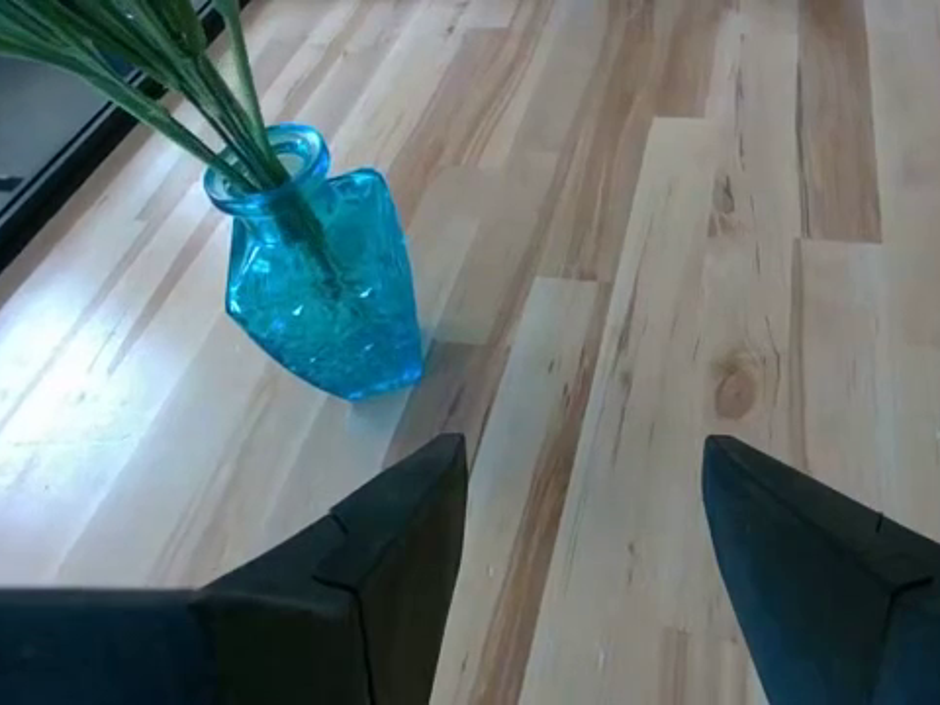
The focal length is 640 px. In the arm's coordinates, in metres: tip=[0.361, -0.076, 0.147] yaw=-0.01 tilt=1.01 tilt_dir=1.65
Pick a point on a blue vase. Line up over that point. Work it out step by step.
Blue vase: at (318, 277)
Where the gripper would land: (627, 667)
Gap right in the picture ≈ -0.107 m
Gap up in the picture ≈ 0.127 m
Picture right, in the arm's axes = (cos(yaw), sin(yaw)) = (cos(-0.01), sin(-0.01)) = (1.000, -0.010)
Picture up, in the arm's axes = (-sin(yaw), cos(yaw)) = (0.010, 1.000)
Move = gap right × picture right + gap up × picture up = -0.107 × (1.000, -0.010) + 0.127 × (0.010, 1.000) = (-0.106, 0.128) m
Target = tip + move = (0.361, -0.076) + (-0.106, 0.128) = (0.255, 0.052) m
Distance to move = √((-0.106)² + 0.128²) = 0.166 m
Lined up to begin with (within 0.02 m)? 0.166 ≥ 0.02, so no
